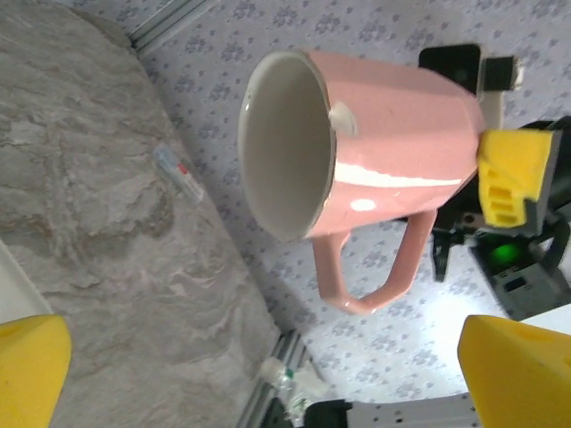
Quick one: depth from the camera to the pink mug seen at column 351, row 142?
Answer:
about 0.140 m
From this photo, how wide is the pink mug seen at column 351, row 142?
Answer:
about 0.101 m
